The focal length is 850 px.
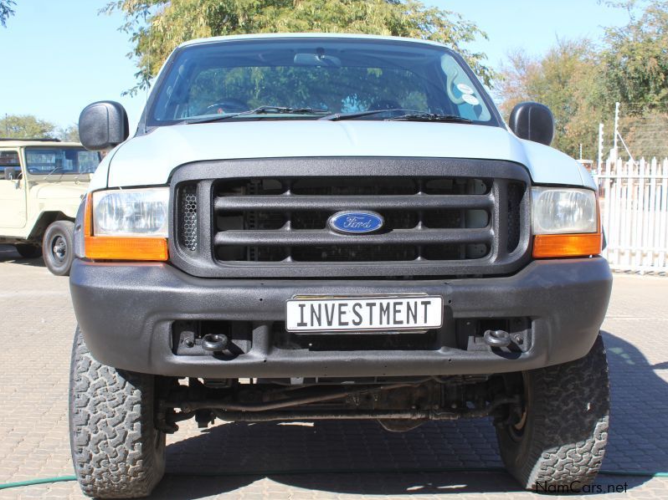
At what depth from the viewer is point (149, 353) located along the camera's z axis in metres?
2.95

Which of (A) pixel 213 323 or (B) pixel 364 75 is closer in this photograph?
(A) pixel 213 323

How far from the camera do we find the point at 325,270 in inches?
118

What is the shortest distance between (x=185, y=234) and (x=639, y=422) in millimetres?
3002

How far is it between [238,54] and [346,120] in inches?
45.2

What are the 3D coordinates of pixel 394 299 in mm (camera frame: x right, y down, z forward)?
(206, 169, 2902)

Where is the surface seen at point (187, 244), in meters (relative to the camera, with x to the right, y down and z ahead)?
(-0.52, -0.02, 3.03)

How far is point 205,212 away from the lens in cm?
297

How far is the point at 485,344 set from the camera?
3.01 metres

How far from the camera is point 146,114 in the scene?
409cm

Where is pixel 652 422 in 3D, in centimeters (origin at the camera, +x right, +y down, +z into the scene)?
(178, 96, 477)

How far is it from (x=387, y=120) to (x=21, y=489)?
223cm

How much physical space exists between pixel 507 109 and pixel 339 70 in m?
50.2

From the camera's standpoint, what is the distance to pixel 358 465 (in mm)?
4031

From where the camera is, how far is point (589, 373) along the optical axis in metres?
3.42

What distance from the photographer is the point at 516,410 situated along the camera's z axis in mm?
3590

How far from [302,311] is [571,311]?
963mm

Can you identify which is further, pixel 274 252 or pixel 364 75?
pixel 364 75

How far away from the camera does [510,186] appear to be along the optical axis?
3.11 metres

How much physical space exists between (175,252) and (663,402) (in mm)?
3528

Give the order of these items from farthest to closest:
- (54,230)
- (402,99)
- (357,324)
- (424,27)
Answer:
(424,27) → (54,230) → (402,99) → (357,324)

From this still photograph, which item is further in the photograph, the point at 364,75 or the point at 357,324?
the point at 364,75

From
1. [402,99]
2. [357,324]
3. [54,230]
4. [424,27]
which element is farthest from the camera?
[424,27]
